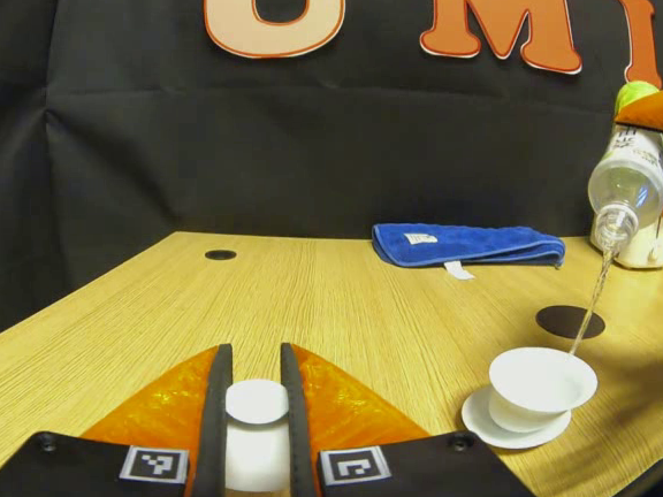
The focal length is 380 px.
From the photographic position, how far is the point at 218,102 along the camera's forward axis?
0.641 meters

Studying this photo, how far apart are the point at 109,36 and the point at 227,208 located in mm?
487

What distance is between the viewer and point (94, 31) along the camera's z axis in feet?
1.595

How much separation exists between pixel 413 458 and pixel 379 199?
67.7 cm

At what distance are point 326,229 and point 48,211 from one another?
1.875 feet

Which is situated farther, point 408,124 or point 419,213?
point 419,213

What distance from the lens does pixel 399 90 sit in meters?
0.627

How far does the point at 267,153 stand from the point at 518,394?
2.083 ft

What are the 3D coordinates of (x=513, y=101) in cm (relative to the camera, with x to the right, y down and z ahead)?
(38.1, -30.5, 61.8)

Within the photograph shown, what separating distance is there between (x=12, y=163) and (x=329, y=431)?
0.670m

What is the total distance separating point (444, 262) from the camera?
643 mm

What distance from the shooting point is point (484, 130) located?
65.1 centimetres

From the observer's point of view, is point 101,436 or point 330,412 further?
point 330,412

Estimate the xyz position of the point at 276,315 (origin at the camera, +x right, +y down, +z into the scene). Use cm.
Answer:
(-6.4, 9.5, 44.3)

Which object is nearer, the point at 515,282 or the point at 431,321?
the point at 431,321

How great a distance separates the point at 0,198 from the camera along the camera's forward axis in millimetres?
424

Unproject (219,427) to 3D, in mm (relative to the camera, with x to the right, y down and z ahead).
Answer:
(-29, 62, 95)

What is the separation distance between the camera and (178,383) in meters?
0.115

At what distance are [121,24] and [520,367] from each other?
0.852 m

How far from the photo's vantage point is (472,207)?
72.6 centimetres

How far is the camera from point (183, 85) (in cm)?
61.8

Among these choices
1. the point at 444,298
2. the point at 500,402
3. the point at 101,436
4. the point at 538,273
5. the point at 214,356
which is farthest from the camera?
the point at 538,273

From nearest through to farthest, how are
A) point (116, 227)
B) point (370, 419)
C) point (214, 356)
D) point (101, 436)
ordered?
point (101, 436) < point (370, 419) < point (214, 356) < point (116, 227)
